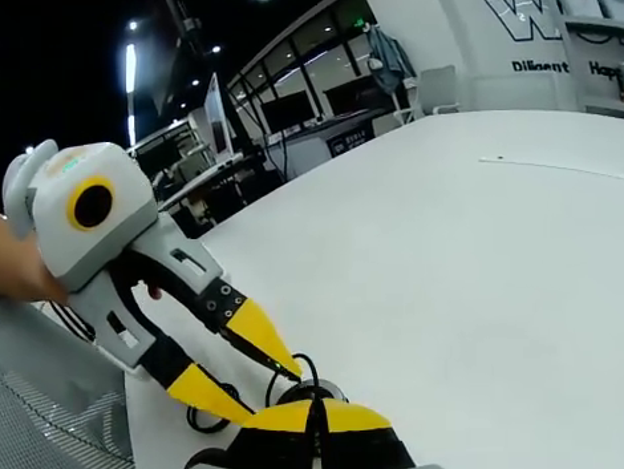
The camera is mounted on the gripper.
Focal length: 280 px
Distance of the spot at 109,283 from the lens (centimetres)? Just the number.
13
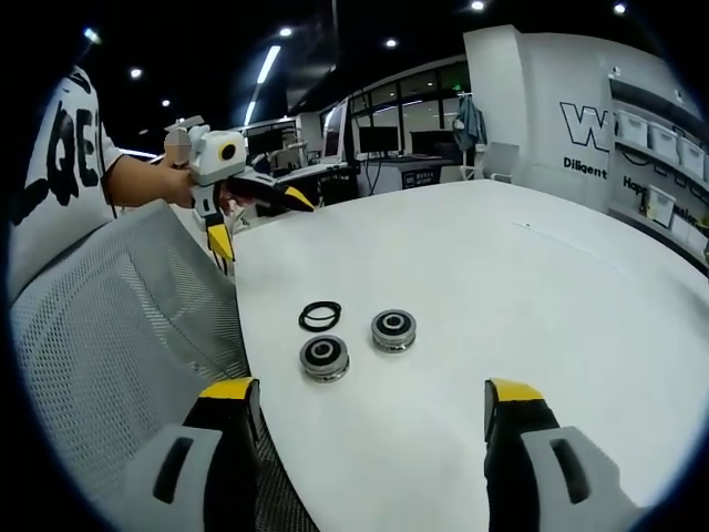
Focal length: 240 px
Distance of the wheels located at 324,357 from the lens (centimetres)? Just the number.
18
